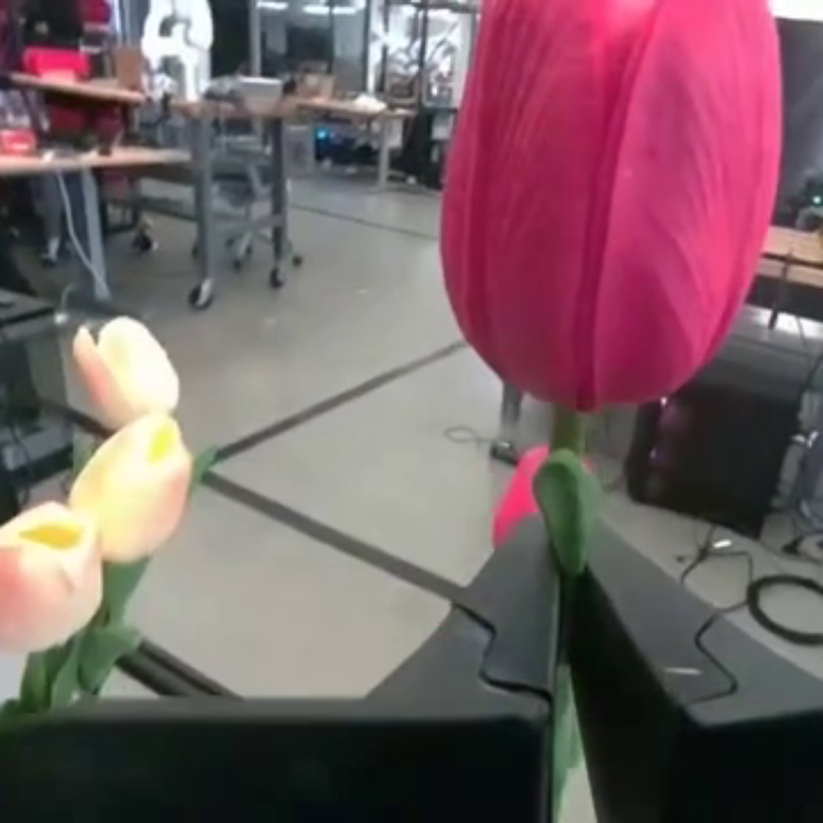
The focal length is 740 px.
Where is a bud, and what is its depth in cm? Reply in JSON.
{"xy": [611, 184], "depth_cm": 7.9}
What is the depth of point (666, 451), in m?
2.34
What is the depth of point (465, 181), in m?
0.09
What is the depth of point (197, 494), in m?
2.19
